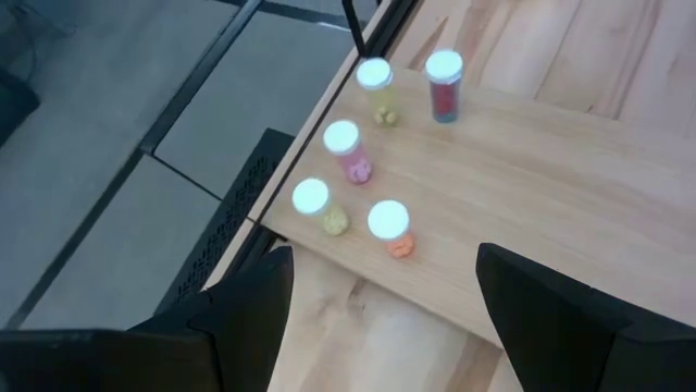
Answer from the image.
Input: If objects were handed over in order from the top of the image to the bottom, which of the pink bottle at x=342, y=135 or the yellowish bottle at x=312, y=203 would be handed over last?
Output: the yellowish bottle
Input: If one person said the small bottle at x=446, y=63 is left of the yellowish bottle at x=312, y=203 and another said the yellowish bottle at x=312, y=203 is left of the small bottle at x=446, y=63, which claim would be wrong, the second claim or the first claim?
Output: the first claim
Input: If I crop a thin strip at a time from the right side, which of the small bottle at x=446, y=63 or the yellowish bottle at x=312, y=203 stays in the picture longer?
Output: the yellowish bottle
